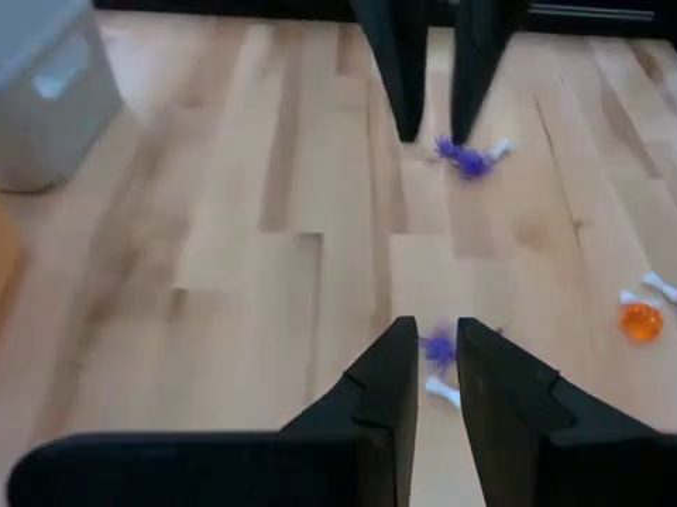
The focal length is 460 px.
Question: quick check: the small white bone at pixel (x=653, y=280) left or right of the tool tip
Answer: I'd say right.

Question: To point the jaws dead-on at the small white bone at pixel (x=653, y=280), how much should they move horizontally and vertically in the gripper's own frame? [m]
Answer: Go 0.157 metres right and 0.060 metres down.

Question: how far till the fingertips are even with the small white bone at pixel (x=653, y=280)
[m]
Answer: Still 0.178 metres.

